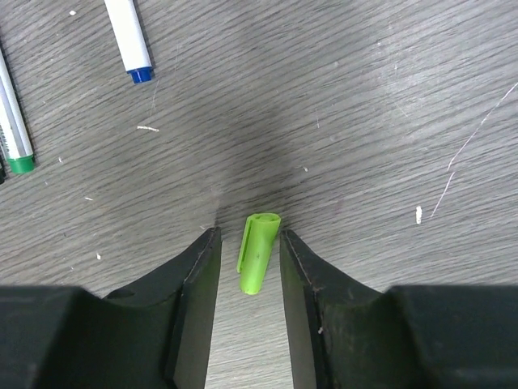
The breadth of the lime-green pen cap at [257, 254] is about 1.5 cm.
